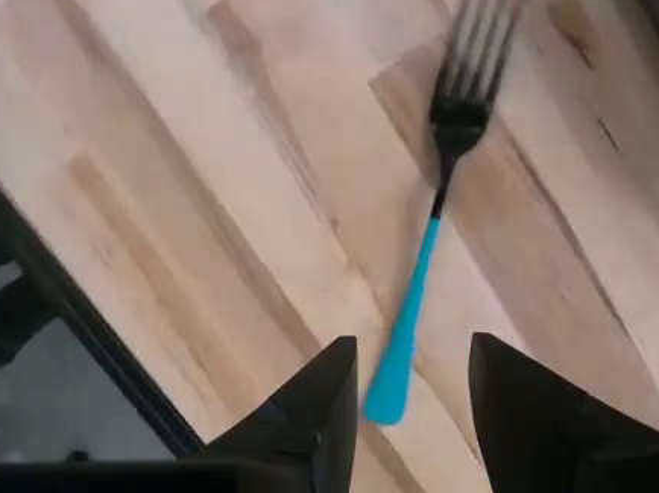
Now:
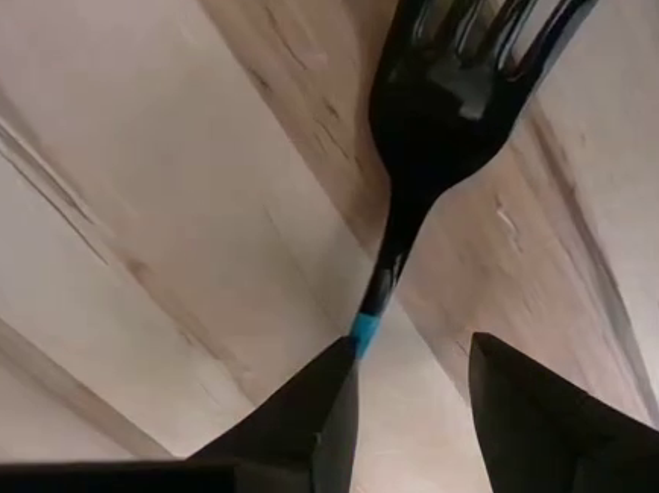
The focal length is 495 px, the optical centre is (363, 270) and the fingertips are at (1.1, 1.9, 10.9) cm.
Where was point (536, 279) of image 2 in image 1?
[519, 210]
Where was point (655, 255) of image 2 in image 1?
[577, 195]
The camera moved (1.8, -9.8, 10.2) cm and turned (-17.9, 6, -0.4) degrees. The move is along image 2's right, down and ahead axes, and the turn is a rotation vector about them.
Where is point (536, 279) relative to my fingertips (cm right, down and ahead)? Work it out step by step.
Match in image 1: (519, 210)
Lens distortion: small
Without the rotation = (519, 210) rotated by (17.9, -6, 0.4) degrees = (476, 46)
Shift in y = 46 − 279 = -233 px
Pixels from centre = 46 − 270 = -224 px
Depth = (focal length × move down − pixels from centre × move ahead) ÷ shift = (495 × (-9.8) − (-224) × 10.2) ÷ (-233) = (-4851 − (-2284.8)) ÷ (-233) = -2566.2 ÷ (-233) = 11.0 cm
Right of the camera = (x − centre x) × depth ÷ focal length = (536 − 363) × 11.0 ÷ 495 = 3.8 cm
Down from the camera = (y − centre y) × depth ÷ focal length = (279 − 270) × 11.0 ÷ 495 = 0.2 cm
From the fingertips = (right, down, depth) − fingertips = (3.8, 0.2, 11.0) − (1.1, 1.9, 10.9) = (2.7, -1.7, 0.1) cm
Between the fingers? maybe
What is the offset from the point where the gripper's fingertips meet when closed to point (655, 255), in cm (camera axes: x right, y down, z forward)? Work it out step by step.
Match in image 1: (577, 195)
Lens distortion: small
Without the rotation = (577, 195) rotated by (17.9, -6, 0.4) degrees = (537, 31)
Shift in y = 31 − 255 = -224 px
Pixels from centre = 31 − 270 = -239 px
Depth = (focal length × move down − pixels from centre × move ahead) ÷ shift = (495 × (-9.8) − (-239) × 10.2) ÷ (-224) = (-4851 − (-2437.8)) ÷ (-224) = -2413.2 ÷ (-224) = 10.8 cm
Right of the camera = (x − centre x) × depth ÷ focal length = (655 − 363) × 10.8 ÷ 495 = 6.4 cm
Down from the camera = (y − centre y) × depth ÷ focal length = (255 − 270) × 10.8 ÷ 495 = -0.3 cm
From the fingertips = (right, down, depth) − fingertips = (6.4, -0.3, 10.8) − (1.1, 1.9, 10.9) = (5.3, -2.2, -0.1) cm
Between the fingers? no
